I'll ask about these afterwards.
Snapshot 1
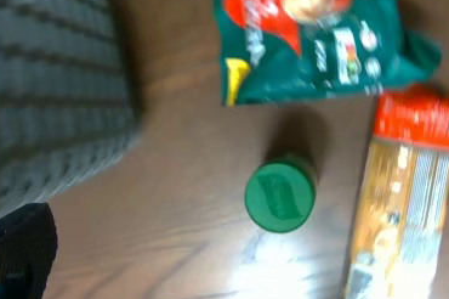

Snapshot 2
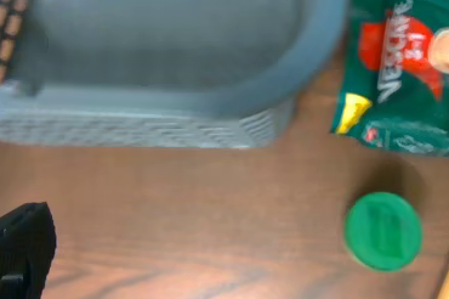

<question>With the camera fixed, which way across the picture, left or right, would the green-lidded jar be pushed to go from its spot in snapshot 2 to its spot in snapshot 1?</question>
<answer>Left.</answer>
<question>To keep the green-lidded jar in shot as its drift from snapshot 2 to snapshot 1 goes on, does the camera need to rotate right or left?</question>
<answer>Left.</answer>
